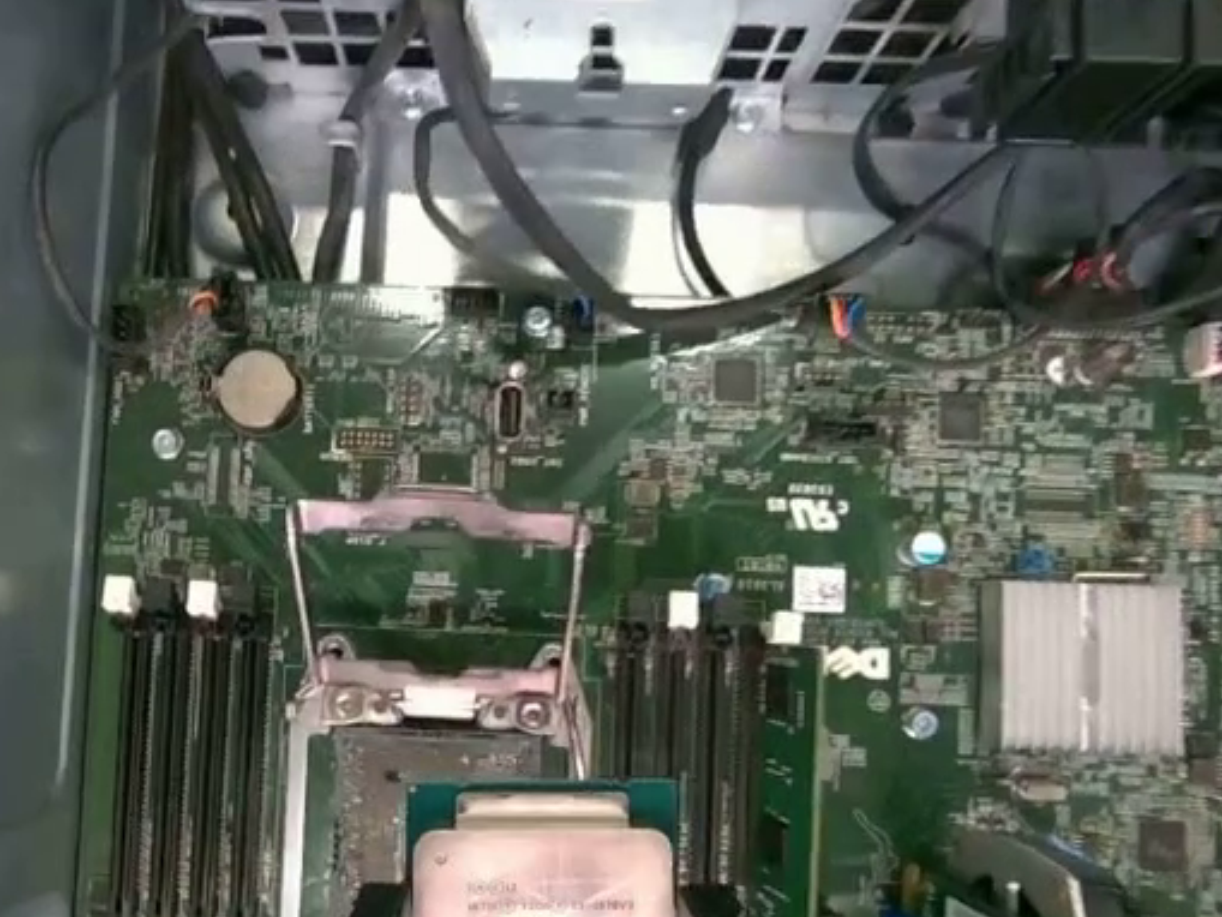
Q1. Imagine wiping the image blank with a sideways stroke beginning at the left border. Does the silver heatsink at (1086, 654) vanish ahead of the centre point?
A1. no

Q2. Measured horizontally, which side edge of the photo is a longer distance from the silver heatsink: left or right?
A2. left

